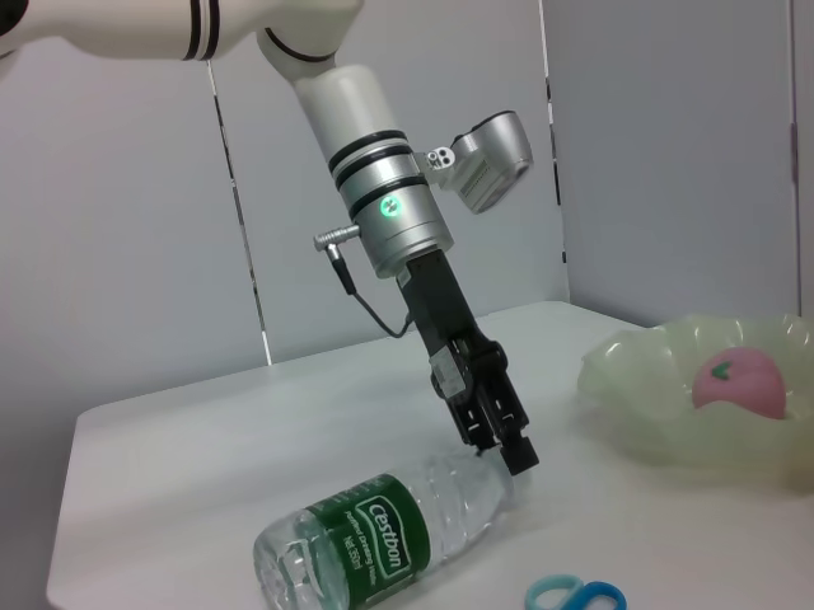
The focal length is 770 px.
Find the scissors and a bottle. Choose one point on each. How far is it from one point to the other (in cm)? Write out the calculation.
Scissors: at (586, 591), depth ≈ 40.1 cm
Bottle: at (351, 549), depth ≈ 39.6 cm
Gap across the image ≈ 12.3 cm
Depth gap = 40.1 - 39.6 = 0.5 cm
Distance = sqrt(gap across the image^2 + depth gap^2) = sqrt(12.3^2 + 0.5^2) = 12.3 cm
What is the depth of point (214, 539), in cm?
52.7
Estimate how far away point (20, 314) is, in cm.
84.3
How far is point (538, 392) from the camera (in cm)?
71.6
